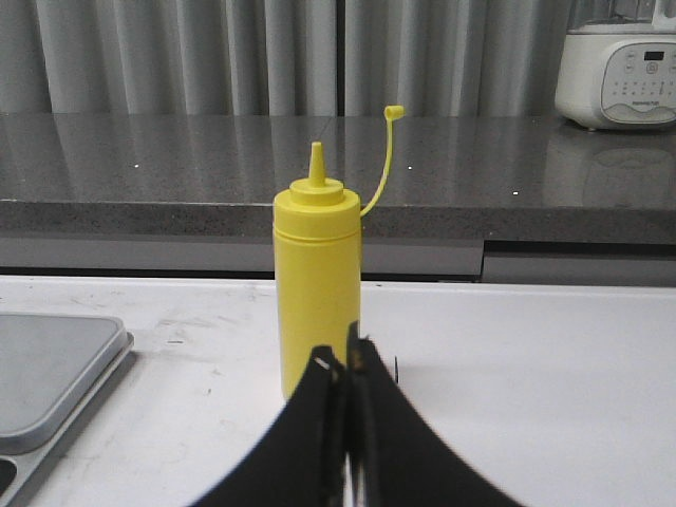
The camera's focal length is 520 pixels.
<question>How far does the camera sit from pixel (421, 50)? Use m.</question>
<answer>1.019 m</answer>
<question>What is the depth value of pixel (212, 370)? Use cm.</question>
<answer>45.1 cm</answer>
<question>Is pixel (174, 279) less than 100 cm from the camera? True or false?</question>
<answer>true</answer>
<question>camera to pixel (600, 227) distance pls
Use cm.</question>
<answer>54.4 cm</answer>
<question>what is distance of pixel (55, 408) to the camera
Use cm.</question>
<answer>35.4 cm</answer>
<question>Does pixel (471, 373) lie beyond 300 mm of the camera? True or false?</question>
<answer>true</answer>
